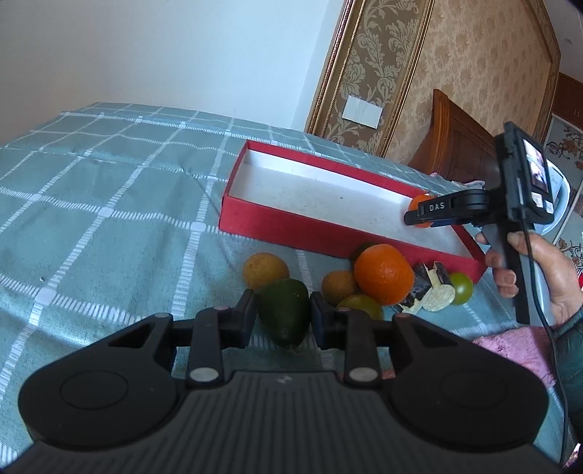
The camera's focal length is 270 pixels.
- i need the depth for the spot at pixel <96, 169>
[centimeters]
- 25cm
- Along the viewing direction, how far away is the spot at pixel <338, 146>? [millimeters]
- 652mm
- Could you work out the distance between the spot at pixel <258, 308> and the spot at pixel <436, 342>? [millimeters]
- 96mm
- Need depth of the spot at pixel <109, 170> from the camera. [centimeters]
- 26cm
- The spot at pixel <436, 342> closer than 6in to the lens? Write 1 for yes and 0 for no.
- 1
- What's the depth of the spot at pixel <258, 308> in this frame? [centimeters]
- 14cm
